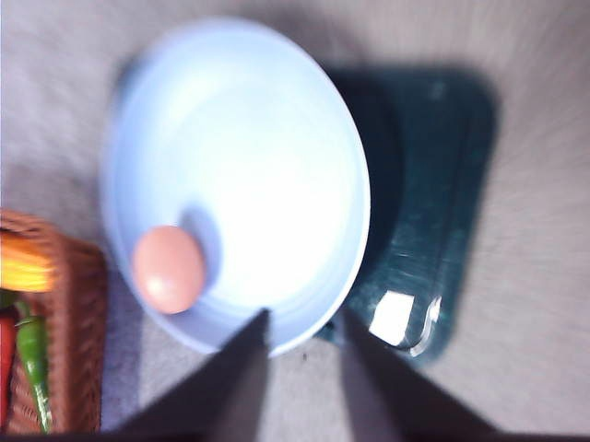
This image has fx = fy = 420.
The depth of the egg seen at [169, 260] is 25.9 centimetres.
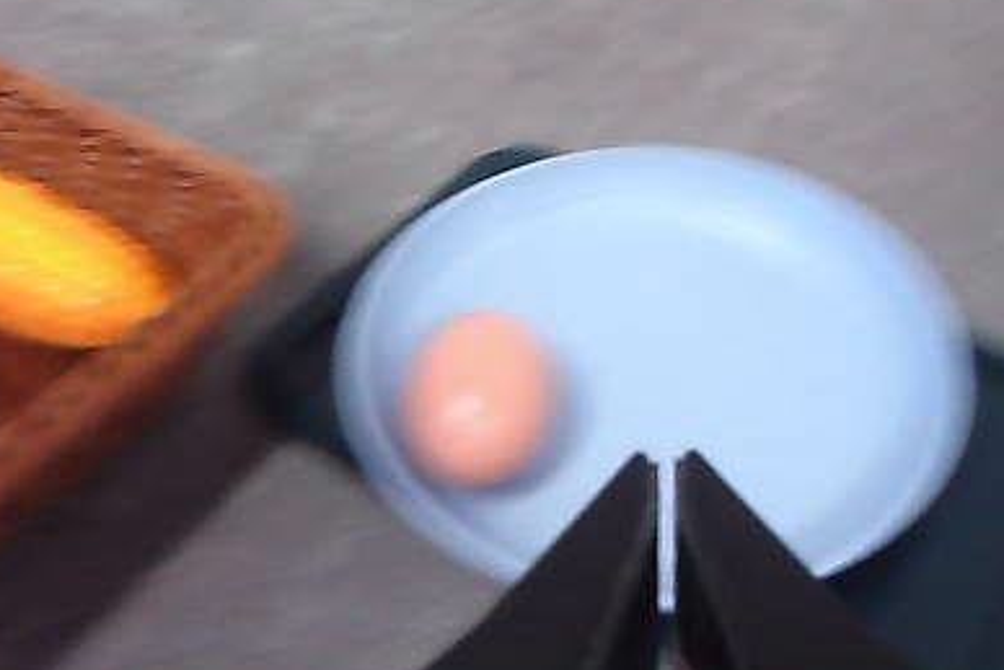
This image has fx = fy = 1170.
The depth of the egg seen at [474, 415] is 34.5 centimetres.
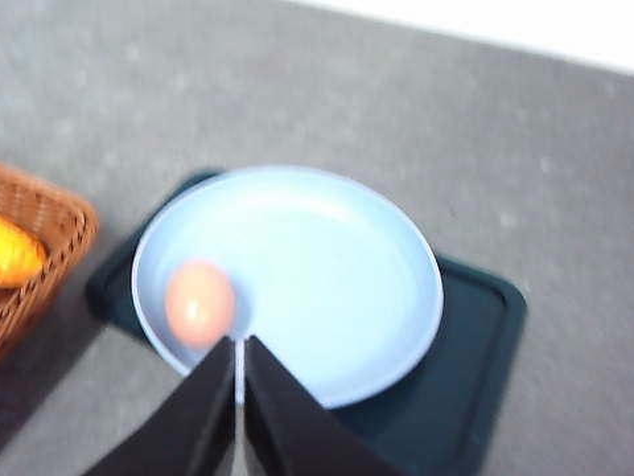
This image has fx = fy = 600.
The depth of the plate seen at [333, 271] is 41.7 centimetres.
